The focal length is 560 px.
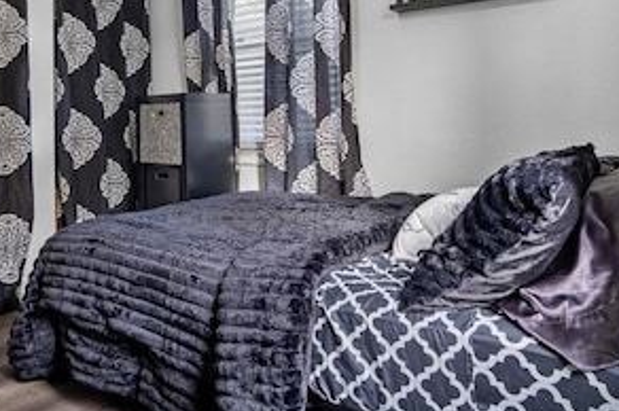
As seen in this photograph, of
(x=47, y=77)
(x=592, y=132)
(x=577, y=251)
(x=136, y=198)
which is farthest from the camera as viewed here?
(x=136, y=198)

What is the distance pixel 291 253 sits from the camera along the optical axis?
1751mm

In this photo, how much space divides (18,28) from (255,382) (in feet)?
8.42

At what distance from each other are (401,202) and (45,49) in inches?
89.9

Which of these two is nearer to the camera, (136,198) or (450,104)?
(450,104)

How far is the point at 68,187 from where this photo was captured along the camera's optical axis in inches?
134

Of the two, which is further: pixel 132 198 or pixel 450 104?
pixel 132 198

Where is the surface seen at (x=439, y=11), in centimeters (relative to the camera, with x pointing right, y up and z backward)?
(64, 100, -295)

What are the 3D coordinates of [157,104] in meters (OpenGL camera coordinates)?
(-1.00, 0.66, -3.51)

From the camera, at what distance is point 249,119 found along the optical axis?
3.66 metres

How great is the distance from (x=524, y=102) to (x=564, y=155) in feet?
4.04

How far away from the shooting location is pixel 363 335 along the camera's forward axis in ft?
5.15

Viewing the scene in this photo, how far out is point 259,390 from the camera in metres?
1.51

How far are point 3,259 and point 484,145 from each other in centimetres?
264

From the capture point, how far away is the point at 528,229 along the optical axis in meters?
1.37

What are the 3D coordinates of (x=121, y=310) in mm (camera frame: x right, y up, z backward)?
(-631, -346, -1834)

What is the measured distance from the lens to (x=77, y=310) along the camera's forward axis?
194 centimetres

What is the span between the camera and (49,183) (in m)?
3.30

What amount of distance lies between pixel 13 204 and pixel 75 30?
1.19 meters

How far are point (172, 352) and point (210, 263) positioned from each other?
0.95 feet

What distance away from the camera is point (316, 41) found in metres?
3.20

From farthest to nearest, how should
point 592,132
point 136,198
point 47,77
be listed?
point 136,198 → point 47,77 → point 592,132
